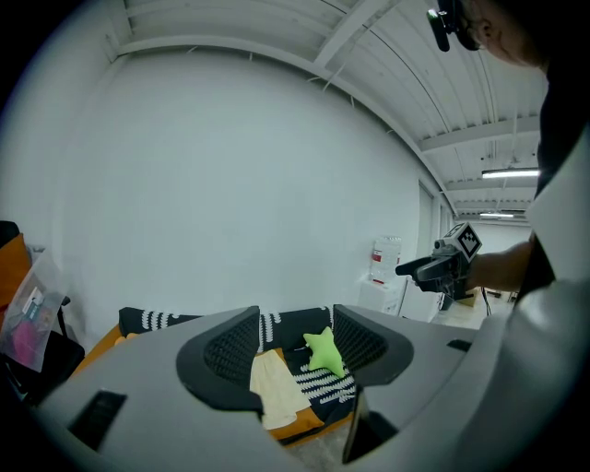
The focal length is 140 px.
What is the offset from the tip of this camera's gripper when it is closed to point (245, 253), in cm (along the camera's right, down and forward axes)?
(-31.7, 4.1, 72.9)

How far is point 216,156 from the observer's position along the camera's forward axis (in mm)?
738

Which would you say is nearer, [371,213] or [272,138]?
[272,138]

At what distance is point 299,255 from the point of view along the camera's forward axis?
98.0 centimetres

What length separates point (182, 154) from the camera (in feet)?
2.142

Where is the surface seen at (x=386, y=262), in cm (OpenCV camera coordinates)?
(83.0, 22.2, 112.6)

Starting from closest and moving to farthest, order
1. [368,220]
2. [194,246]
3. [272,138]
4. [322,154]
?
[194,246] < [272,138] < [322,154] < [368,220]

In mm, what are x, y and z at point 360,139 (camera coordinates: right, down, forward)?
(690, -1035, 1210)

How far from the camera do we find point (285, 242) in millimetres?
938

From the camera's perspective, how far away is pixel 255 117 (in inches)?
31.94

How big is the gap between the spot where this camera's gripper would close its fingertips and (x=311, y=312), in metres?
1.035

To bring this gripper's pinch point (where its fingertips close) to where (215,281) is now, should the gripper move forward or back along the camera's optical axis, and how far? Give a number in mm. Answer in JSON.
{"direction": "forward", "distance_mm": 660}

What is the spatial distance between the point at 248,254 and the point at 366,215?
1096mm

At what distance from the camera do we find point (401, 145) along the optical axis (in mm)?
1572

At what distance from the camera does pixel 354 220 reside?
1.175 meters

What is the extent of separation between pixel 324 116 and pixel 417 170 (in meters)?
1.925

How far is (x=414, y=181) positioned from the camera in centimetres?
170.5

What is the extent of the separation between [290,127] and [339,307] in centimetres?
122.8

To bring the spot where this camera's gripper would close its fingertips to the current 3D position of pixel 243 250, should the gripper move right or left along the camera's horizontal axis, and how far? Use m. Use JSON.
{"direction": "left", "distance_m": 0.327}

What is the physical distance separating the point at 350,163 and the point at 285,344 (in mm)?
1578

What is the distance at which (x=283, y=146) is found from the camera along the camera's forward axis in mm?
904

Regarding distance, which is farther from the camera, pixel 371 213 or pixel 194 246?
pixel 371 213

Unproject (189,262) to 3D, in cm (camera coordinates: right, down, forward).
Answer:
(-62.8, 14.5, 70.7)

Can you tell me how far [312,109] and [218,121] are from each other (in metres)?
0.821

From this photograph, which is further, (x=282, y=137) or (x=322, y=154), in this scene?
(x=322, y=154)

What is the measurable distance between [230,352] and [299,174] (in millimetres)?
1041

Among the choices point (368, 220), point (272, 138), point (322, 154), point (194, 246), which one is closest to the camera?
point (194, 246)
